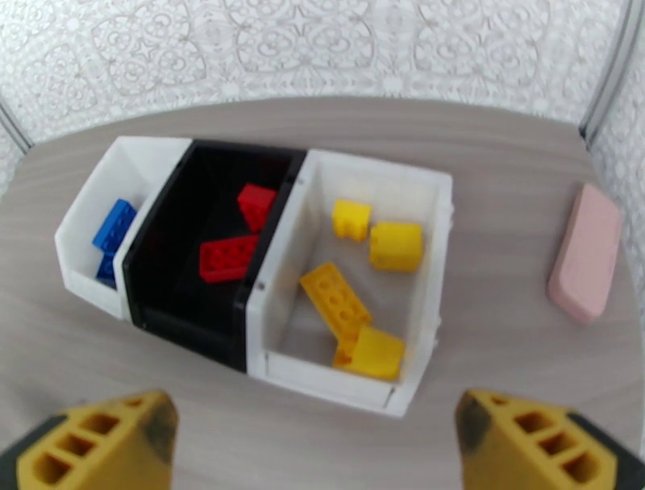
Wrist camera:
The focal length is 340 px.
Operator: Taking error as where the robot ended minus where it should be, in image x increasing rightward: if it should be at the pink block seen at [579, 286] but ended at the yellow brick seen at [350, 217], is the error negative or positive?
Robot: Negative
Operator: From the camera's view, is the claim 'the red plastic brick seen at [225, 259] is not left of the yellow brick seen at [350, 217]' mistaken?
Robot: Yes
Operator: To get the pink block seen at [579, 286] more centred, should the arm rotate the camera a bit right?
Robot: Yes
